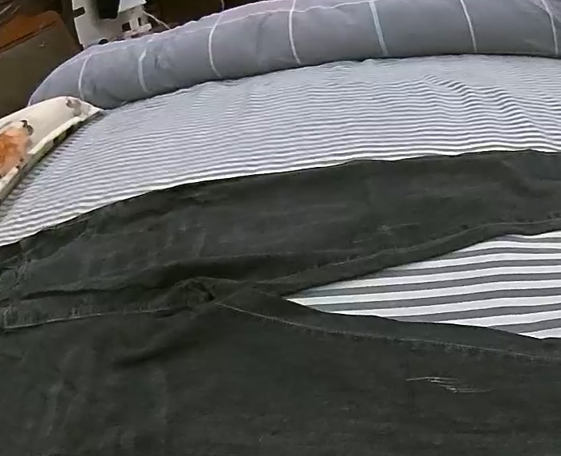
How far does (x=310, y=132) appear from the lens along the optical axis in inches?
28.44

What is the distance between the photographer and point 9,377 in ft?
1.356

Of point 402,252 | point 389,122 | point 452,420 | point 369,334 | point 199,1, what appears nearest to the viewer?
point 452,420

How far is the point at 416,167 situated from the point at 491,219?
0.135 metres

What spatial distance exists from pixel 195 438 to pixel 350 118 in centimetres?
55.3

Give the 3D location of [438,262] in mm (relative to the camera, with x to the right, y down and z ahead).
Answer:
(139, 28, 418)

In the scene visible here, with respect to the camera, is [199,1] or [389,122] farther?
[199,1]

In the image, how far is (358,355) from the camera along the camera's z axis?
0.350 meters

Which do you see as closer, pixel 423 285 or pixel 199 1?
pixel 423 285

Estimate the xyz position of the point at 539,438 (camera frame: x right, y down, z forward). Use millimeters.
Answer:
(164, 128, 258)

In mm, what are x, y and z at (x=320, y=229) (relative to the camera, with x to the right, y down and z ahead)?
(40, 2, 495)

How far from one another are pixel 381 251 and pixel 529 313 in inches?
5.65

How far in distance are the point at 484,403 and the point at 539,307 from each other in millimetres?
109

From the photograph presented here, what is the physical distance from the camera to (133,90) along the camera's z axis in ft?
3.876

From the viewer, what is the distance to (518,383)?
0.974 feet

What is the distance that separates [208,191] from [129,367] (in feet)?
0.890

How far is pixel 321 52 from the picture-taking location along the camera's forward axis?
3.526 feet

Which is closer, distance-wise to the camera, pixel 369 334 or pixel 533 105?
pixel 369 334

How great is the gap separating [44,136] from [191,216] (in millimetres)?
603

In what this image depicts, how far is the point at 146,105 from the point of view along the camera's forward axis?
1114 mm

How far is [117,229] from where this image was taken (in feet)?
1.952

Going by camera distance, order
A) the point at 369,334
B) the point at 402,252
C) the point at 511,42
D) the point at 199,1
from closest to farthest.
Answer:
the point at 369,334 < the point at 402,252 < the point at 511,42 < the point at 199,1

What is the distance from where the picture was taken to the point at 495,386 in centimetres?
29.9
